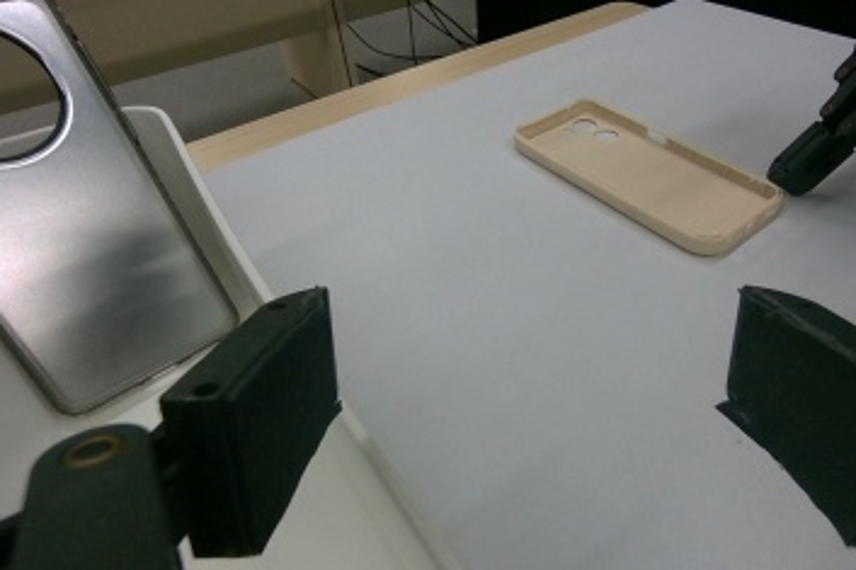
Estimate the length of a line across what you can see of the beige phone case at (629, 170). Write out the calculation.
Physical span ≈ 17.3 cm
Edges: (527, 124), (757, 229)
Span in pixels = √((757 − 527)² + (229 − 124)²) = 253 px
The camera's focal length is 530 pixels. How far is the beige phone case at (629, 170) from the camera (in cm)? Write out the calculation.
Depth = focal length × physical span / span in pixels = 530 × 17.3 / 253 = 36.2 cm
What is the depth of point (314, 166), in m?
0.373
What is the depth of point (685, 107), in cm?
41.3
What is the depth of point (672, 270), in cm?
28.4
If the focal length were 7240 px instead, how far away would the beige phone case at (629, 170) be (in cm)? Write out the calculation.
Depth = focal length × physical span / span in pixels = 7240 × 17.3 / 253 = 495.1 cm
